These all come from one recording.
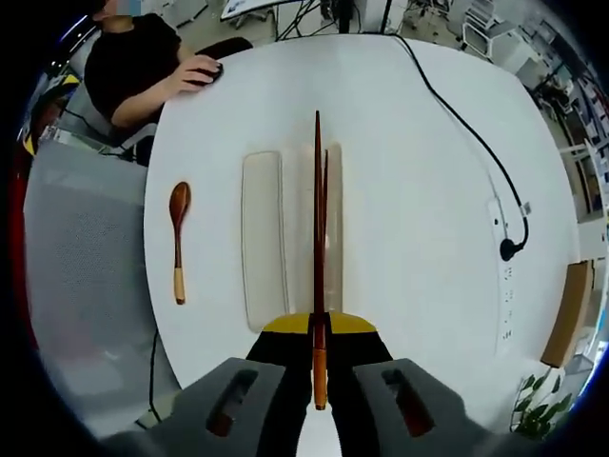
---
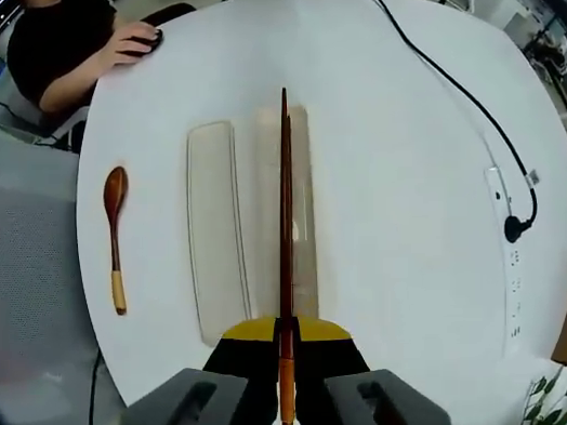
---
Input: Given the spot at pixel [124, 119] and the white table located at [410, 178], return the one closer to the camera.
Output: Should be the white table located at [410, 178].
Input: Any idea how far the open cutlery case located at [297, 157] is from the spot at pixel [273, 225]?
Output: About 6.9 cm, straight-line.
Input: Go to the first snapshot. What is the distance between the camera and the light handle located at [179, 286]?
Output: Roughly 23.4 cm.
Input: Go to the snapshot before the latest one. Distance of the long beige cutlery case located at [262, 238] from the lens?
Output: Its depth is about 24.4 cm.
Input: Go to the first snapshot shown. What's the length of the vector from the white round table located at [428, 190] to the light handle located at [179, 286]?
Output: Roughly 37.9 cm.
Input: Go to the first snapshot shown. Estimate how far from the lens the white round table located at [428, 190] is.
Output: Depth: 24.5 cm.
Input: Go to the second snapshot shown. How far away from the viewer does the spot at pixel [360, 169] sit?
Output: 22.4 cm or so.
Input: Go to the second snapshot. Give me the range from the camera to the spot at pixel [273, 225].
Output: The spot at pixel [273, 225] sits about 21.5 cm away.
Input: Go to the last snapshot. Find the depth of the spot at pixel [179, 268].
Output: About 21.6 cm.
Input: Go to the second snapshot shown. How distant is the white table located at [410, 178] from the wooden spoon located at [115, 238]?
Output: Estimated: 34.7 cm.
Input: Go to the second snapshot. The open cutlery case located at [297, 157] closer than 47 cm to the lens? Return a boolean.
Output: True
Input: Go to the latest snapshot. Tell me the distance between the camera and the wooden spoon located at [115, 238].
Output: It's roughly 22.2 cm from the lens.
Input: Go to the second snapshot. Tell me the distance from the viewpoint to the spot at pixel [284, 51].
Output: The depth is 25.8 cm.
